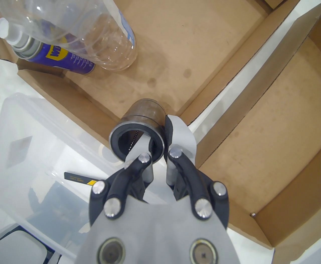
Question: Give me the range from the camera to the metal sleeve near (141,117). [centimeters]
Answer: 11

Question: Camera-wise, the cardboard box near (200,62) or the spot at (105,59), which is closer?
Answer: spot at (105,59)

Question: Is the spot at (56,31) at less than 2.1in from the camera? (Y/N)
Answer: N

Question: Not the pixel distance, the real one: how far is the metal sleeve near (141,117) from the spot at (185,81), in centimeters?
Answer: 12

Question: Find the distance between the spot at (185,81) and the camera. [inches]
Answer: 7

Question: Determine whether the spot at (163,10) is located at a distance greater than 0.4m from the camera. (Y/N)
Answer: N

